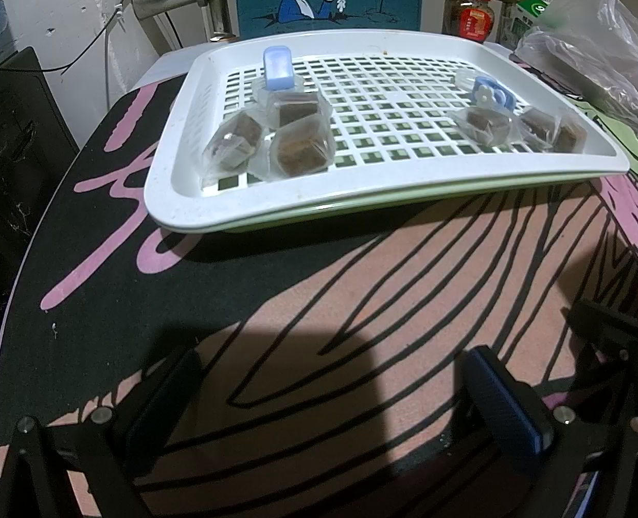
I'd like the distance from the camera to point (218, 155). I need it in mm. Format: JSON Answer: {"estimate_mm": 149}
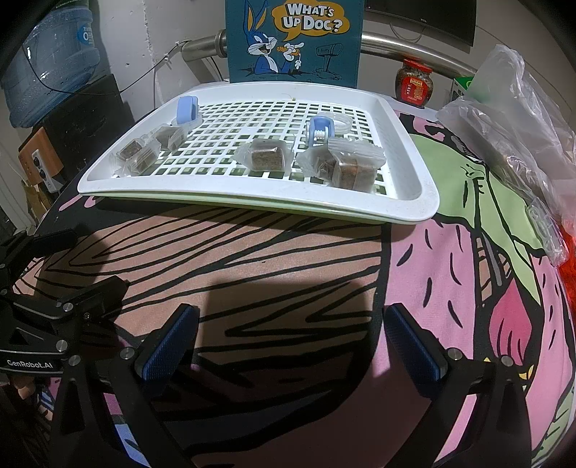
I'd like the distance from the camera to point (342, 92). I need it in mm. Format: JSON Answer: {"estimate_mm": 264}
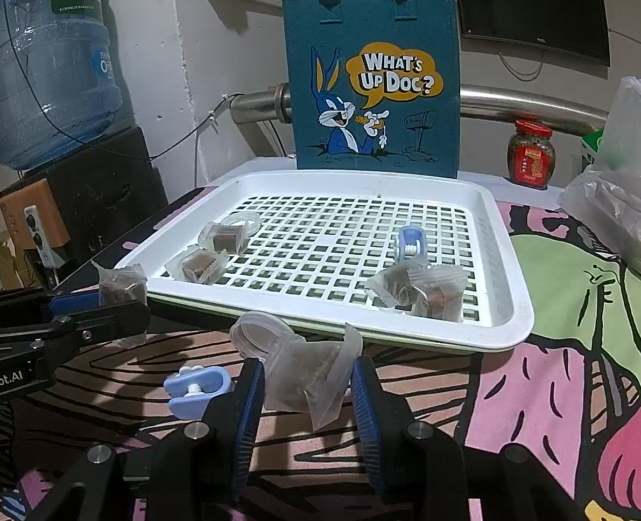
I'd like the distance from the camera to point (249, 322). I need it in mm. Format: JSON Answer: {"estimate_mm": 173}
